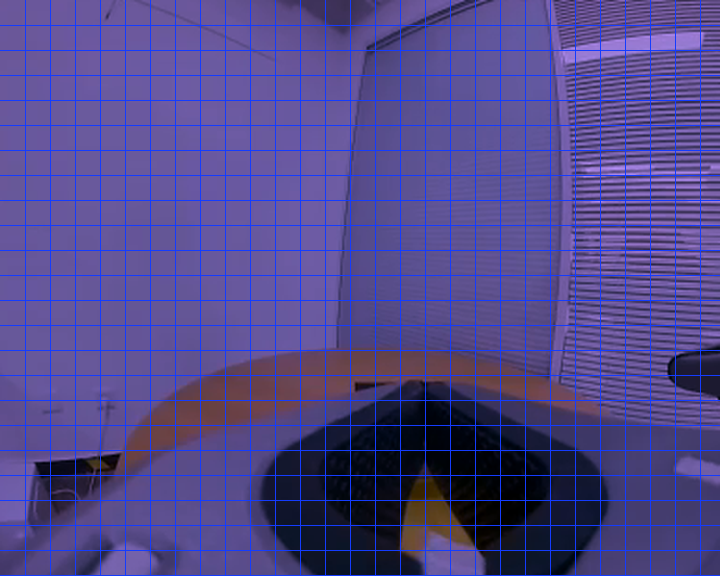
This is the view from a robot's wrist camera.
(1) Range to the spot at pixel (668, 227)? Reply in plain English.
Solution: Measured from the camera, the spot at pixel (668, 227) is 505 millimetres away.
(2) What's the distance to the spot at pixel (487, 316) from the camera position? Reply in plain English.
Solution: In camera coordinates, the spot at pixel (487, 316) has a depth of 970 millimetres.
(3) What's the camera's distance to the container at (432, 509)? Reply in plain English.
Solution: The camera sees the container at (432, 509) at a depth of 327 millimetres.
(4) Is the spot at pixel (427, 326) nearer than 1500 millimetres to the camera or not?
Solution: yes
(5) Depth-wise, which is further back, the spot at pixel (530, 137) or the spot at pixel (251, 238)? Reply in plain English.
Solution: Out of the spot at pixel (530, 137) and the spot at pixel (251, 238), the one further from the camera is the spot at pixel (251, 238).
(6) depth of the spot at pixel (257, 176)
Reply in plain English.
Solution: Looking through the camera, the spot at pixel (257, 176) is about 1398 millimetres away.
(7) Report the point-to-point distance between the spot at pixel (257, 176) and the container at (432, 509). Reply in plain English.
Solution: The direct distance between the spot at pixel (257, 176) and the container at (432, 509) works out to 1510 millimetres.
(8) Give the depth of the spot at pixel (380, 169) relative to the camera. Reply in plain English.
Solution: The spot at pixel (380, 169) is at a depth of 1338 millimetres.
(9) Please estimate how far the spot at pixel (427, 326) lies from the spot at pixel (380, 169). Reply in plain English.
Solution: The distance of the spot at pixel (427, 326) from the spot at pixel (380, 169) is about 802 millimetres.
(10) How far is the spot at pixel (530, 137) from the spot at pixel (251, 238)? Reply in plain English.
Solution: In the real scene, the spot at pixel (530, 137) and the spot at pixel (251, 238) are separated by 1348 millimetres, point to point.
